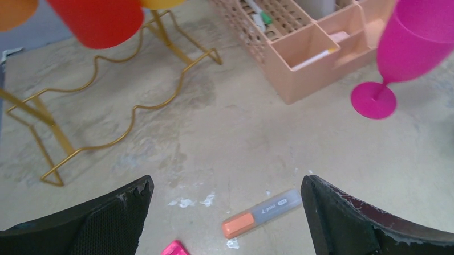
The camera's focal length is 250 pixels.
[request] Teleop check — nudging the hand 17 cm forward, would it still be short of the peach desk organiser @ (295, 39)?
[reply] yep
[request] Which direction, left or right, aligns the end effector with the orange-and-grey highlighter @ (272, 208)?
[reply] right
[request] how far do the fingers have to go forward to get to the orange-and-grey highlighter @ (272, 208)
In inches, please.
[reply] 3 in
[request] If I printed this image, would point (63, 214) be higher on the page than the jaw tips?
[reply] nope
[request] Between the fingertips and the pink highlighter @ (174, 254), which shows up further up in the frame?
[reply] the fingertips
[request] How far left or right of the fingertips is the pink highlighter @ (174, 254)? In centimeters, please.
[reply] left by 9 cm
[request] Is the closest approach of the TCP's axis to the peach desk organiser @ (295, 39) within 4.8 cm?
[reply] nope
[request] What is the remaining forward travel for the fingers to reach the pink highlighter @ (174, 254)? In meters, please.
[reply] 0.02 m
